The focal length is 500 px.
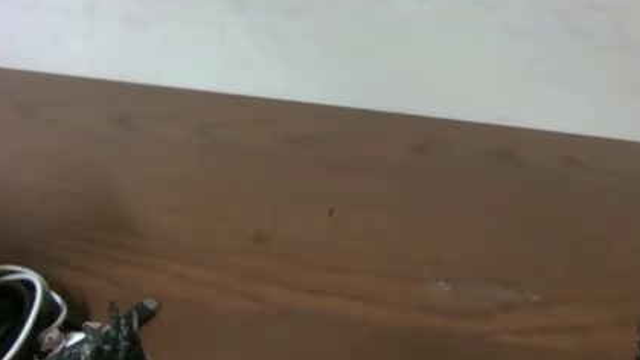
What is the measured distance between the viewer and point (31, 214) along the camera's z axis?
42.0cm

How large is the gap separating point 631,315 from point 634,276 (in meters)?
0.05

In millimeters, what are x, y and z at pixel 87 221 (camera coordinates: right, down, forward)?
(-180, 33, 412)

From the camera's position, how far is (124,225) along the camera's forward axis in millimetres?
408

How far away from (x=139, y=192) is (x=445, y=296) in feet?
0.90

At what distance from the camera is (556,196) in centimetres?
45.7

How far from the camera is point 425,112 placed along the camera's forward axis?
604 mm

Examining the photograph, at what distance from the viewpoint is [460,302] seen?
0.33 m

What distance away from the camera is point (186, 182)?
463mm

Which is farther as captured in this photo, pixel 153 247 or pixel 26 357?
pixel 153 247

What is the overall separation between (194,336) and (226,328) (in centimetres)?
1.9

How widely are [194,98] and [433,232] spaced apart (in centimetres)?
36.5

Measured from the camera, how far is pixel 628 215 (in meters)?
0.43

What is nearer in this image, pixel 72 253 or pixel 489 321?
pixel 489 321

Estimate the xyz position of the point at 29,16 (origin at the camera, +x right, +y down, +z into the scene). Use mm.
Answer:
(-348, -199, 646)

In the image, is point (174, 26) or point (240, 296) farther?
point (174, 26)

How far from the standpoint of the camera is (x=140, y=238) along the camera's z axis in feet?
1.29

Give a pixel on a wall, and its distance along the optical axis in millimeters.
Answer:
[387,3], 554 millimeters
